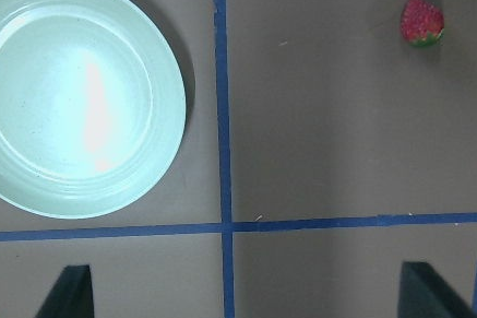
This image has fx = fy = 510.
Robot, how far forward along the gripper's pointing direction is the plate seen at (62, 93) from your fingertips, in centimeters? 28 centimeters along the approach axis.
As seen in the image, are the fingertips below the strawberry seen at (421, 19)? Yes.
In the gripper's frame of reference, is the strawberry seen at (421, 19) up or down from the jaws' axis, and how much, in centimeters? Move 9 centimeters up.
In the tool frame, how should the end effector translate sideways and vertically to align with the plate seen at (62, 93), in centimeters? The gripper should go 14 centimeters to the left and 3 centimeters up.
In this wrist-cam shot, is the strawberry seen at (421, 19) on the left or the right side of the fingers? Right, judging by the image.
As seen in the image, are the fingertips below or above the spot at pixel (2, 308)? In the image, the fingertips are above the spot at pixel (2, 308).
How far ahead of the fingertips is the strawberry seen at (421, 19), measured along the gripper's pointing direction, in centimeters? It's 26 centimeters.
